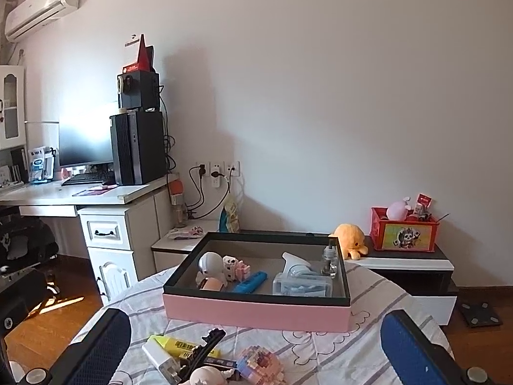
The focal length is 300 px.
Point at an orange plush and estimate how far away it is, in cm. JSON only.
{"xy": [349, 235], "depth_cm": 133.0}
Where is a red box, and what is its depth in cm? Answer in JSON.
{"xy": [411, 235], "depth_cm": 134.0}
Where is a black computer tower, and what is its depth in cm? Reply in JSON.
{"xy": [136, 132], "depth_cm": 132.7}
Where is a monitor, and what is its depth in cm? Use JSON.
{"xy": [84, 127], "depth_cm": 157.8}
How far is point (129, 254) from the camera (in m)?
1.306
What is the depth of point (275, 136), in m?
1.542
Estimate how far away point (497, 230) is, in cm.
140.6
